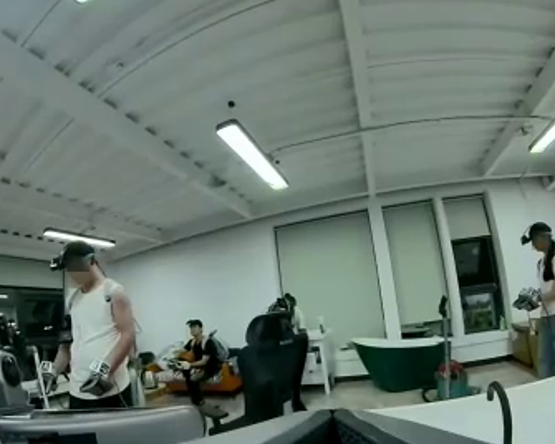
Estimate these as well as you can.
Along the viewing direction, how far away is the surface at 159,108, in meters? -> Approx. 2.045 m
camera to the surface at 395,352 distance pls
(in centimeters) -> Approx. 221.1 cm
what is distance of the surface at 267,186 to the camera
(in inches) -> Approx. 137.2 in
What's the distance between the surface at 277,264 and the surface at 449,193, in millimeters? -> Approx. 2808 mm
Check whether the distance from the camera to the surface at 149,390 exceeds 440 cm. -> No
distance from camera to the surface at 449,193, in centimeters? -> Approx. 313.1 cm
